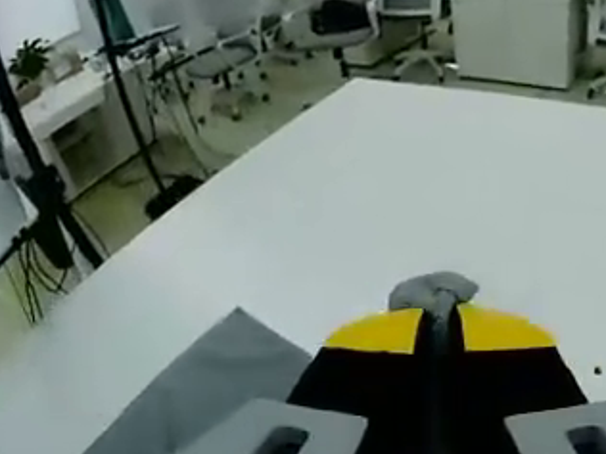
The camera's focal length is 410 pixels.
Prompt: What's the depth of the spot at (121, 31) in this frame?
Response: Roughly 57.9 inches from the viewpoint.

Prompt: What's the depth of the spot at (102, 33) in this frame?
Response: Roughly 57.9 inches from the viewpoint.

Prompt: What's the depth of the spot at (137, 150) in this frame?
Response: Roughly 115.8 inches from the viewpoint.

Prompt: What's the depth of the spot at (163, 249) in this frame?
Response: Roughly 26.4 inches from the viewpoint.

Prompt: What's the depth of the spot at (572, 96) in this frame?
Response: Roughly 76.2 inches from the viewpoint.

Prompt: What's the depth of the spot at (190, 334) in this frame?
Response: Roughly 20.5 inches from the viewpoint.

